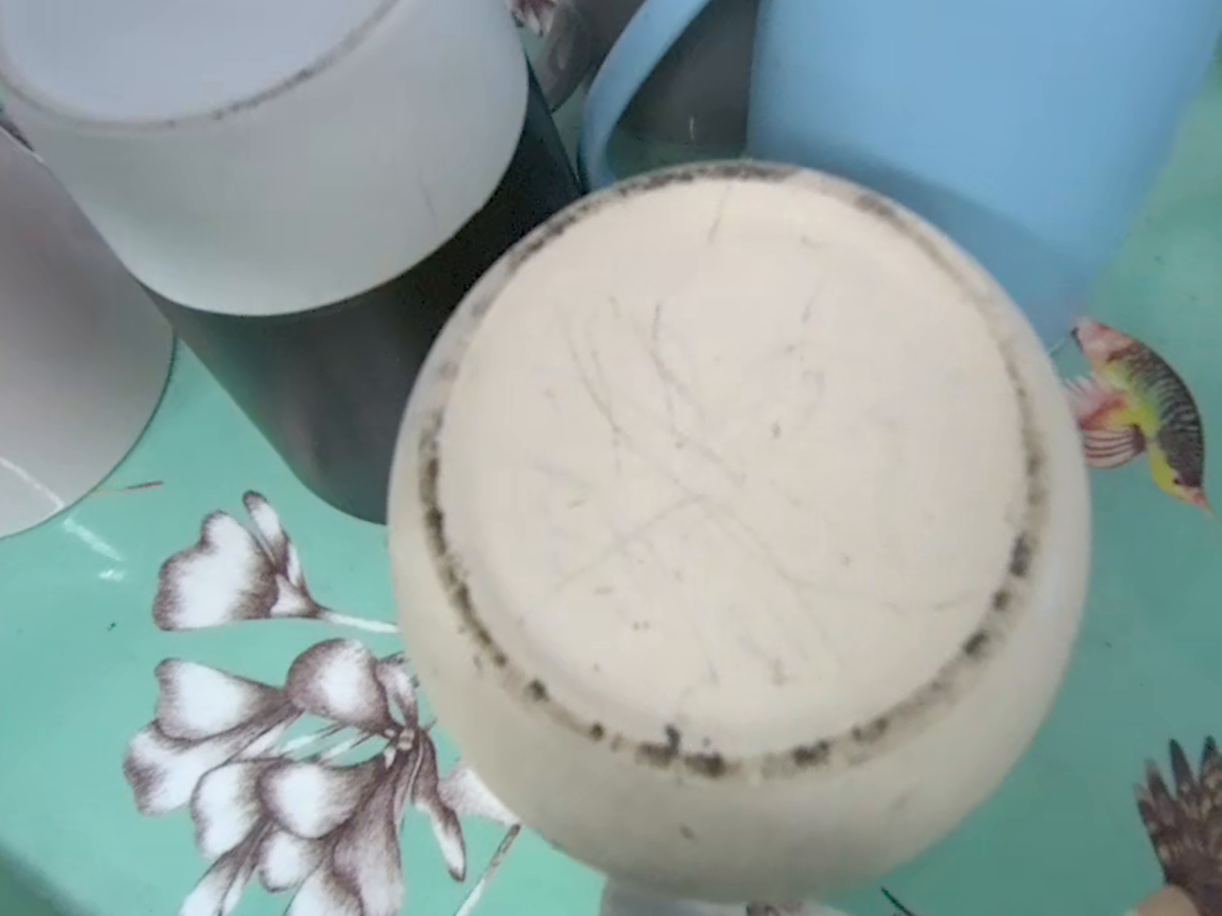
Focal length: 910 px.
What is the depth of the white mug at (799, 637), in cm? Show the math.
Actual size ≈ 6.9 cm
Edges: (461, 748), (1088, 543)
Size in pixels = √((1088 - 461)² + (748 - 543)²) = 660 px
Depth = focal length · actual size / size in pixels = 910 · 6.9 / 660 = 9.5 cm
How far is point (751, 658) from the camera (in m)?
0.090
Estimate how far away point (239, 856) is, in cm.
17.9
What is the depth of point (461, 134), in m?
0.132
